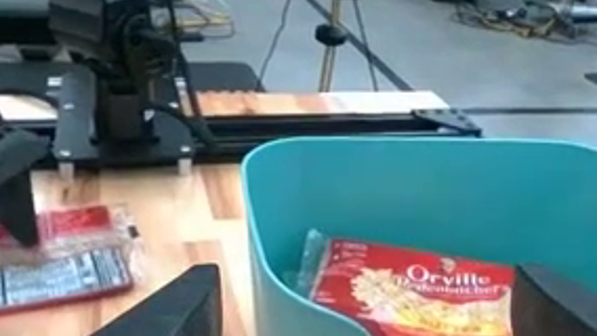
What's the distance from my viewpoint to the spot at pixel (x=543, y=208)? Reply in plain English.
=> The distance from the camera to the spot at pixel (x=543, y=208) is 504 mm.
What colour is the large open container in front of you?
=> The container is teal.
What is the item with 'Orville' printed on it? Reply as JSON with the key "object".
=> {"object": "popcorn bag"}
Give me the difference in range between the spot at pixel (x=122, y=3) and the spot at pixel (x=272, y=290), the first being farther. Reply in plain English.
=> The spot at pixel (x=122, y=3) is more remote from the camera than the spot at pixel (x=272, y=290) by 253 mm.
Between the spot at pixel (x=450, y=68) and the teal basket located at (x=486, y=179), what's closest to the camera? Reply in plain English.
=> In the depth comparison of the spot at pixel (x=450, y=68) and the teal basket located at (x=486, y=179), the closer one is the teal basket located at (x=486, y=179).
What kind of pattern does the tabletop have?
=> It has a wood-grain pattern of lighter and darker planks.
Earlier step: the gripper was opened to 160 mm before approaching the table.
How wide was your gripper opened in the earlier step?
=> 160 mm
